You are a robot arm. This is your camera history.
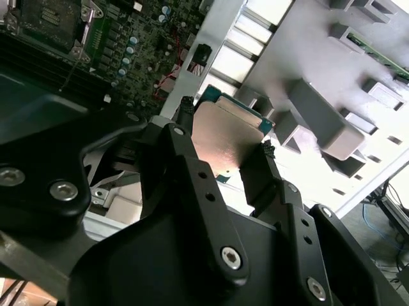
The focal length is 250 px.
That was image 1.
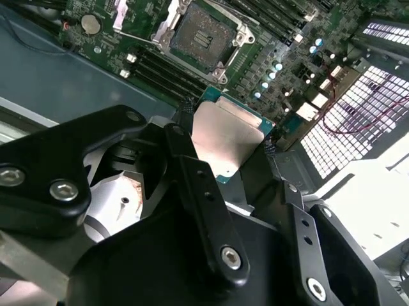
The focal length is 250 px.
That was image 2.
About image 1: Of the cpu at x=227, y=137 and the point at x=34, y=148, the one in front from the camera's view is the point at x=34, y=148.
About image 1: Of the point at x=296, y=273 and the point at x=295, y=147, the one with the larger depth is the point at x=295, y=147.
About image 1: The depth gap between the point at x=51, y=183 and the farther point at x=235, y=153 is 0.09 m.
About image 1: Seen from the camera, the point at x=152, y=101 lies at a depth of 0.33 m.
